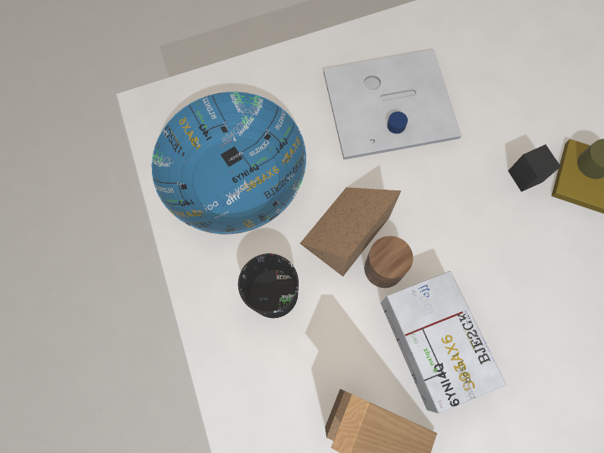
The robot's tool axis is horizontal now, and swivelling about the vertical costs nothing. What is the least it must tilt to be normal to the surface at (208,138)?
45 degrees
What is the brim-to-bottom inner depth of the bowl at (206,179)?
5 centimeters
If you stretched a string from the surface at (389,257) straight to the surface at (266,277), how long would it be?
14 centimeters
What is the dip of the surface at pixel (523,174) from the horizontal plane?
90 degrees
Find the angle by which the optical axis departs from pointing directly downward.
18 degrees
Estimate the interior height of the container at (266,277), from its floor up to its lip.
6 centimeters
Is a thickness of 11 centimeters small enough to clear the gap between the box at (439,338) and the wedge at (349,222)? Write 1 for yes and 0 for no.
0
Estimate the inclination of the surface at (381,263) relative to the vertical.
90 degrees
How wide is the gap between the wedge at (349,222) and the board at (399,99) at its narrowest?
4 centimeters
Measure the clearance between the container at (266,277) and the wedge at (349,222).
4 centimeters
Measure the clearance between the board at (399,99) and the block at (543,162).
7 centimeters
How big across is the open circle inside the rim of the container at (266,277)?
6 centimeters
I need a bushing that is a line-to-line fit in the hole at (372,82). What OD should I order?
2 centimeters
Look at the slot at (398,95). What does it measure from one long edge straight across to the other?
1 centimeter
